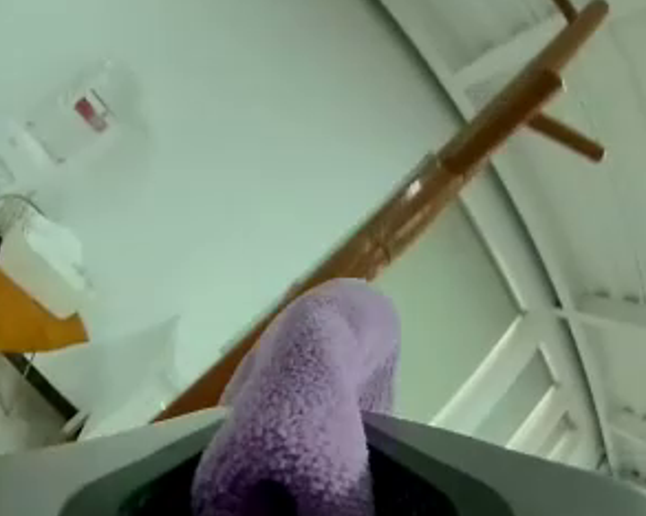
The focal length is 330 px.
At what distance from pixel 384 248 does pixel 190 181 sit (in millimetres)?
1377

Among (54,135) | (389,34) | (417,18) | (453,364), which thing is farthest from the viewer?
(453,364)

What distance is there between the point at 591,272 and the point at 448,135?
1.387 m

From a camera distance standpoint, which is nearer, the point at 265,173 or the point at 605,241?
the point at 265,173

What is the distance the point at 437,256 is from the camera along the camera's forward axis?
2005 millimetres

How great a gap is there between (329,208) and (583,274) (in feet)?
6.274

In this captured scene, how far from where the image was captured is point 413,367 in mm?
2007

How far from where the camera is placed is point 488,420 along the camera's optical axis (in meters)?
2.317

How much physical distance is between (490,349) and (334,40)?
225.4 centimetres

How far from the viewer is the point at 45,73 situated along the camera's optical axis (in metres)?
1.067

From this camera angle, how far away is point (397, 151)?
1759mm

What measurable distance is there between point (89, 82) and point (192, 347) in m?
1.149

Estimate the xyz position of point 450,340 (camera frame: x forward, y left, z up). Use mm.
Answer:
(2105, -843, -543)

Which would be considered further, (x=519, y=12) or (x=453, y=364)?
(x=453, y=364)

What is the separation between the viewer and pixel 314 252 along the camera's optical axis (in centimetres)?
163.3

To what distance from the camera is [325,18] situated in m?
1.538

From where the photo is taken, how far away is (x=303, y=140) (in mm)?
1560

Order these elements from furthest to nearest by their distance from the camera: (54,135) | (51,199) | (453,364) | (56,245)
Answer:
(453,364), (51,199), (54,135), (56,245)

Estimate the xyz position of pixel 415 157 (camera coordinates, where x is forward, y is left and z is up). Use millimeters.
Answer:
(1806, -526, 562)

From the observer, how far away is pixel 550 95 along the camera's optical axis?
16.2 cm

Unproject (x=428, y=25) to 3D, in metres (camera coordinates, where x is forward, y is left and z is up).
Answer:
(1.548, -0.592, 1.251)

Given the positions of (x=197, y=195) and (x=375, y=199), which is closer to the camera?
(x=197, y=195)

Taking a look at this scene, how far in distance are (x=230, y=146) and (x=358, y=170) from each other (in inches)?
25.84
